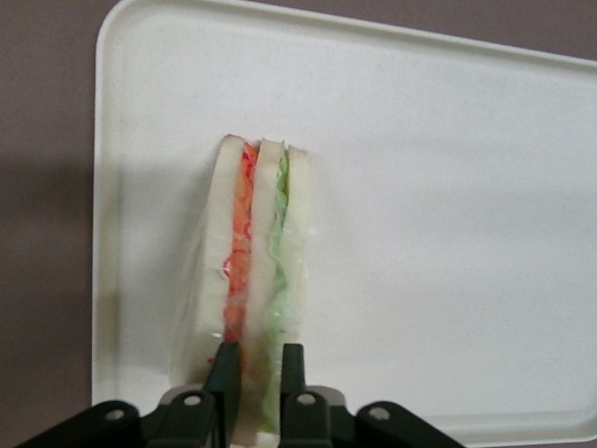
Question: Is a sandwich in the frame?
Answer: Yes

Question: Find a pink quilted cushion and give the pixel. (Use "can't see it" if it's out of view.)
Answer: can't see it

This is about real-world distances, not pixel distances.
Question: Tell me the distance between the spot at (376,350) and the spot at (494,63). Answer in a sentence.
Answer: It comes to 19.5 centimetres.

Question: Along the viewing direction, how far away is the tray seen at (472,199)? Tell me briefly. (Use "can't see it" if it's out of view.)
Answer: Around 28.0 centimetres.

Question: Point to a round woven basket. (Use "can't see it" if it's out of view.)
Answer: can't see it

